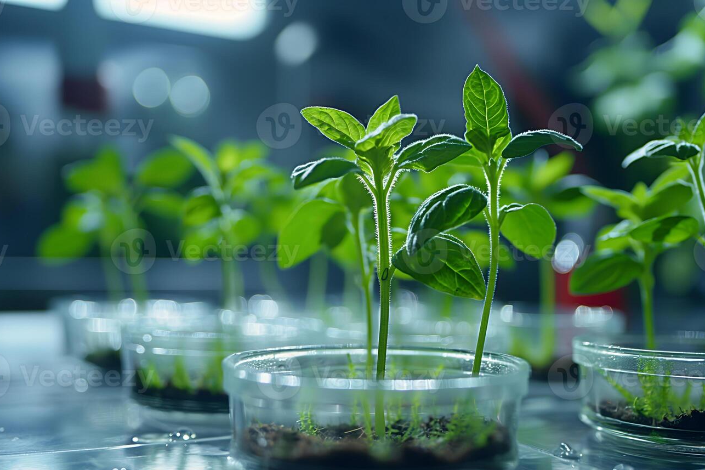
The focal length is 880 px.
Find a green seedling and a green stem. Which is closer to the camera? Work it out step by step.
Green seedling: pixel (680, 231), depth ≈ 29.6 cm
Green stem: pixel (384, 290), depth ≈ 26.0 cm
Depths: 26.0 < 29.6
Answer: green stem
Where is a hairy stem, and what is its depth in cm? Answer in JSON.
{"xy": [494, 255], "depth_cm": 26.8}
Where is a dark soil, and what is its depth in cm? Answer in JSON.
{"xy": [376, 454], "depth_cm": 24.0}
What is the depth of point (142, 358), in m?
0.349
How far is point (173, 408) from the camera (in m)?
0.338
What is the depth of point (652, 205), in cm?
32.6
